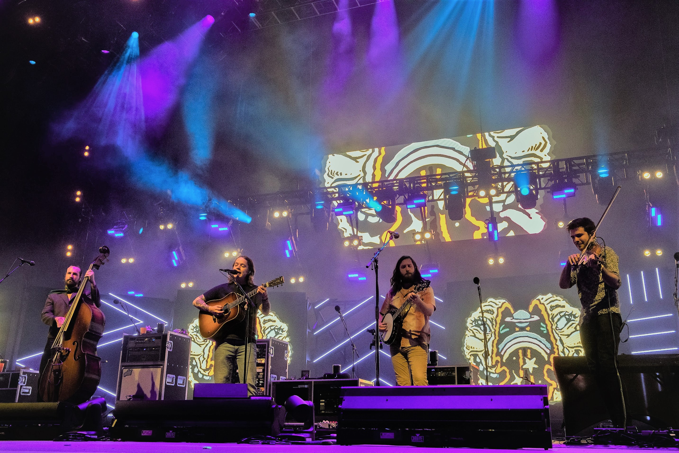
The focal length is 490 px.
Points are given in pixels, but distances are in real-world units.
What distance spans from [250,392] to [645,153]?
859 centimetres

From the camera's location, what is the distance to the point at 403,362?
4.23 meters

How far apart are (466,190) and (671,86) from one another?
4.22 m

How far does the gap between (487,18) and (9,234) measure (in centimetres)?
1012

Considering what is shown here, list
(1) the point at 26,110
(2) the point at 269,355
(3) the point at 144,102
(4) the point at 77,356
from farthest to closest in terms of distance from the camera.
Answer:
(3) the point at 144,102, (1) the point at 26,110, (2) the point at 269,355, (4) the point at 77,356

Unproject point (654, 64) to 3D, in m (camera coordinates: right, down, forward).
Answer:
(6.14, -3.15, 9.57)

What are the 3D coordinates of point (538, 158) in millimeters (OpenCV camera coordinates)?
(4435, -1524, 10961)

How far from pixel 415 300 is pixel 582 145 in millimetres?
8366

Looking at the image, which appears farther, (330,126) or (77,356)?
(330,126)

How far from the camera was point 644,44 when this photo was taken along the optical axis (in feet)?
31.5

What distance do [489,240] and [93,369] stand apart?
874 centimetres

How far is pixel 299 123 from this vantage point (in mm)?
11984

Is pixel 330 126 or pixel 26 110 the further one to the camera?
pixel 330 126

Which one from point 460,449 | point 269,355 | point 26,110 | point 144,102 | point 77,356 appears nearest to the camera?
point 460,449

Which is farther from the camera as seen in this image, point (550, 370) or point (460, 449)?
point (550, 370)

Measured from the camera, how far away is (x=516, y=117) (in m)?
11.2

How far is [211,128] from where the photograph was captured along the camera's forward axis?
11867 millimetres

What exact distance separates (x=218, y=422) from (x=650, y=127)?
9.99m

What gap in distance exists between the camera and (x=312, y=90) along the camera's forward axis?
11.6 meters

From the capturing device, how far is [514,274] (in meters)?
11.4

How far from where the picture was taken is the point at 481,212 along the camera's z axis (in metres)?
11.7

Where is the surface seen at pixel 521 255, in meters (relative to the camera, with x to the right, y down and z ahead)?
(4.21, 0.68, 11.38)

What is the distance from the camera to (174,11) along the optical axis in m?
9.83
